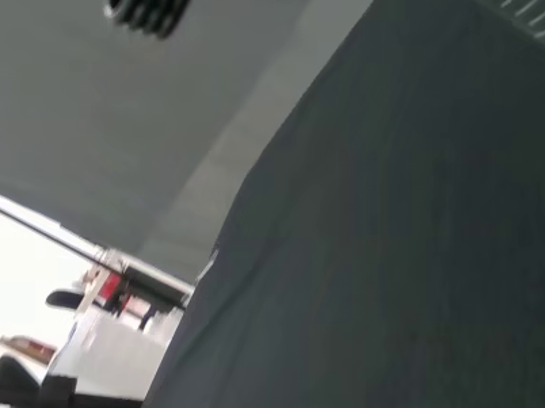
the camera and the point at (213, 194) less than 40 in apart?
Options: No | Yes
No
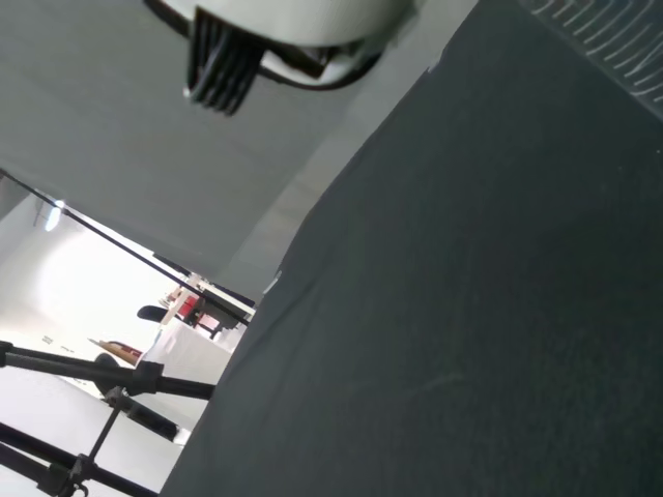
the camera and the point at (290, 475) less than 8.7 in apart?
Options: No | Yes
No
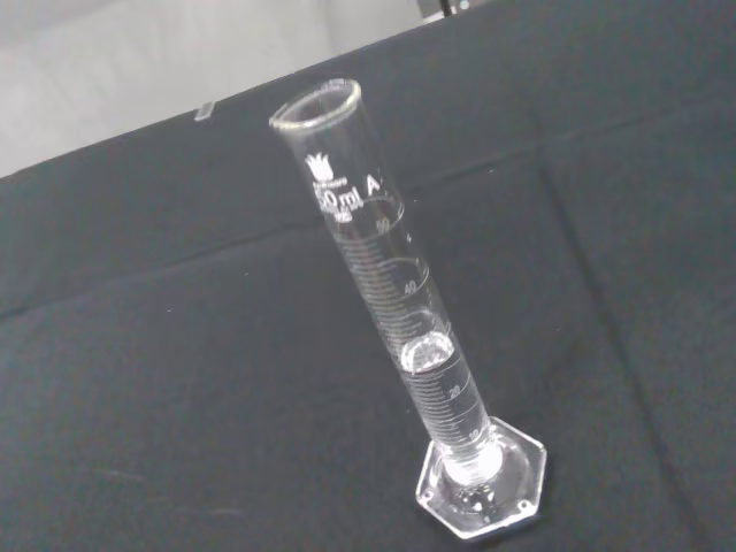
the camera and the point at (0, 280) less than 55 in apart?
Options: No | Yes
Yes
